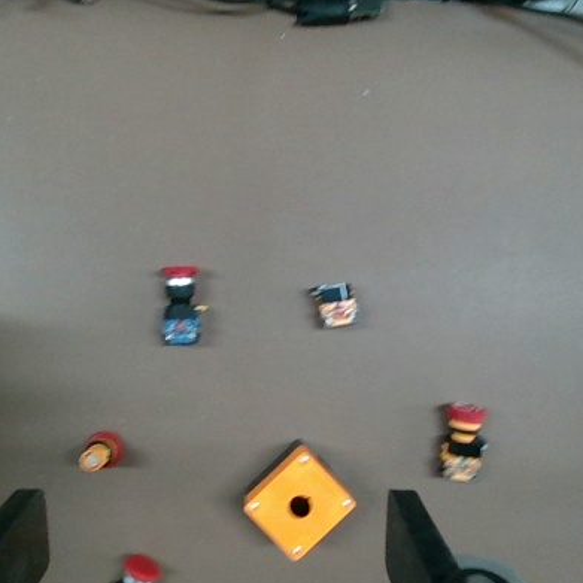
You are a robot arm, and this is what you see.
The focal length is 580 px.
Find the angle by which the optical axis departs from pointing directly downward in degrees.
About 4 deg
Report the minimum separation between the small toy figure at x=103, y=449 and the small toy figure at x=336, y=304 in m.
About 0.239 m
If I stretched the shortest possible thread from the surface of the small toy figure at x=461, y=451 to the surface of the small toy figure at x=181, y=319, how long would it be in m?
About 0.260 m
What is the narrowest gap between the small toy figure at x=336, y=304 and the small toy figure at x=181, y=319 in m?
About 0.105 m
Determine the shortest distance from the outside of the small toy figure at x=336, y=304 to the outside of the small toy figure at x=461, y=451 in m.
About 0.130 m
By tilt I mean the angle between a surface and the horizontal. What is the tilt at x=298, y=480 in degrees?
About 4 deg
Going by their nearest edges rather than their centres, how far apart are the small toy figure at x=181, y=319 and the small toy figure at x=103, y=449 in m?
About 0.113 m
